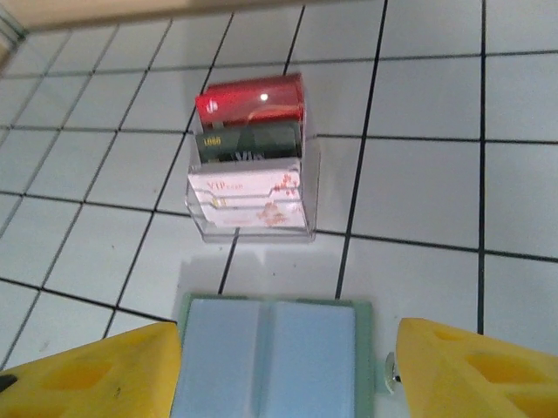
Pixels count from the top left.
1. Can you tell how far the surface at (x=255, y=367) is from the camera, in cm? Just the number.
25.3
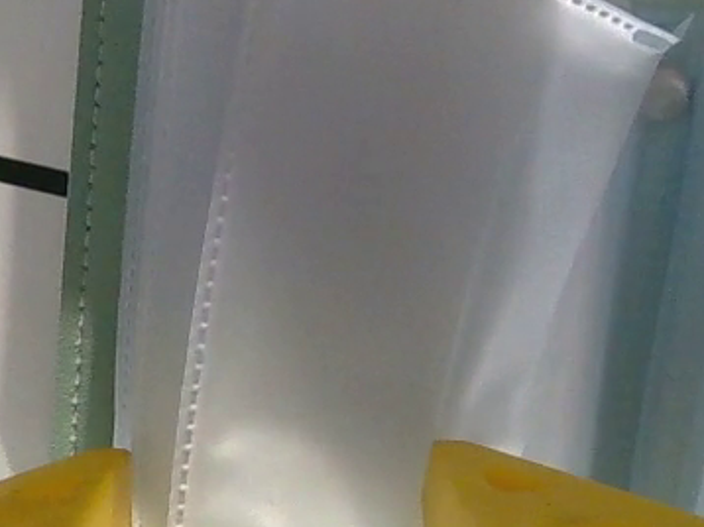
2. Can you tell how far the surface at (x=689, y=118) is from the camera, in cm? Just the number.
10.8
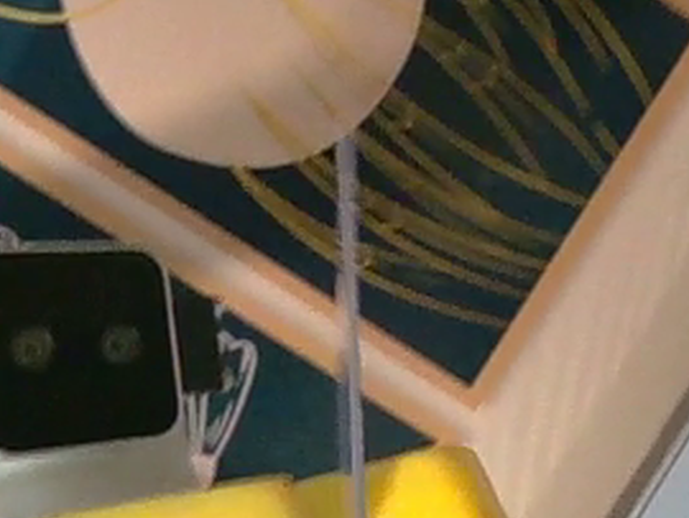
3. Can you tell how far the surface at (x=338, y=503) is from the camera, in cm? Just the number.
12.2
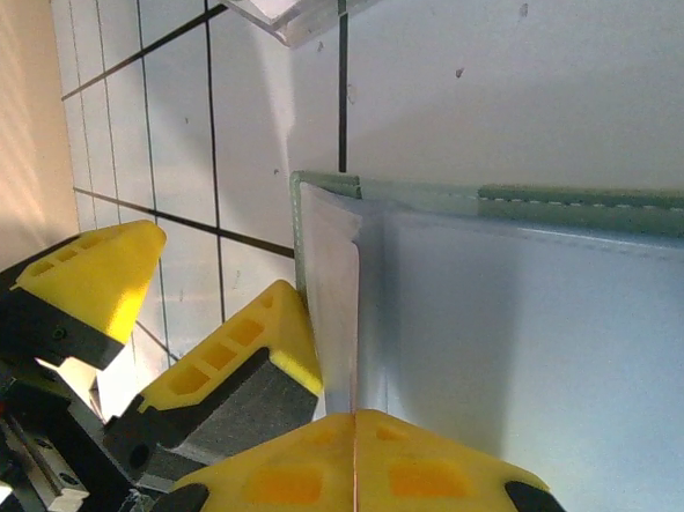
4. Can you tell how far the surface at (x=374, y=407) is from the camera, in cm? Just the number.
13.2
